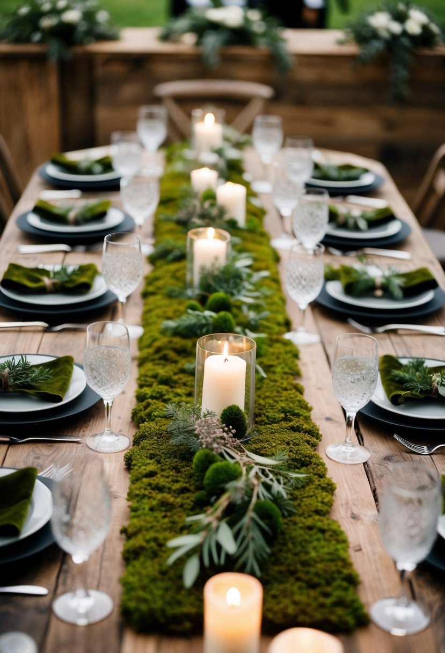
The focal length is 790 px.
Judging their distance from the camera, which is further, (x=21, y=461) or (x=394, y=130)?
(x=394, y=130)

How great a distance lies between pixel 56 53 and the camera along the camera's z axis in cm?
420

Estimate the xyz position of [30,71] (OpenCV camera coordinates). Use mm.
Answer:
(-1048, -1393, 4344)

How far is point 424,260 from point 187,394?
3.38 feet

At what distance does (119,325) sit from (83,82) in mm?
3496

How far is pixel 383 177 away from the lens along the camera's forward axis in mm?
2867

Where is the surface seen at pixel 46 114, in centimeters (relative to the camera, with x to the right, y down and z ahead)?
(-98, -118, 443)

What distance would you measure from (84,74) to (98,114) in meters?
0.22

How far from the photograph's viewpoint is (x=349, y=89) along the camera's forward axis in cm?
454

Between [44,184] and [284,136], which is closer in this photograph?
[44,184]

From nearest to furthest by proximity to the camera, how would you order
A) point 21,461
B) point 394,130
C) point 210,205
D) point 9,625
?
1. point 9,625
2. point 21,461
3. point 210,205
4. point 394,130

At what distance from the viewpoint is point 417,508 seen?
2.88ft

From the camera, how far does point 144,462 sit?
1.20 m

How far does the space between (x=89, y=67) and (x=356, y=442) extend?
141 inches

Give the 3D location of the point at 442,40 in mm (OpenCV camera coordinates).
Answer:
(1257, -1639, 4547)

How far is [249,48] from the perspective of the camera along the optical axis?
4441mm

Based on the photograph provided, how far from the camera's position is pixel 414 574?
1025mm

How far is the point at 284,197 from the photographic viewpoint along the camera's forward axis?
87.2 inches

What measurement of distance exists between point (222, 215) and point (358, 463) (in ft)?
3.48

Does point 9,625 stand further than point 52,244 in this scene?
No

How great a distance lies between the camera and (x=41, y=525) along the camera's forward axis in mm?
1037

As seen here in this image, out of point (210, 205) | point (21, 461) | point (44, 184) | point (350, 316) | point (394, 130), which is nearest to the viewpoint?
point (21, 461)

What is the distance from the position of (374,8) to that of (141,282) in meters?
3.25
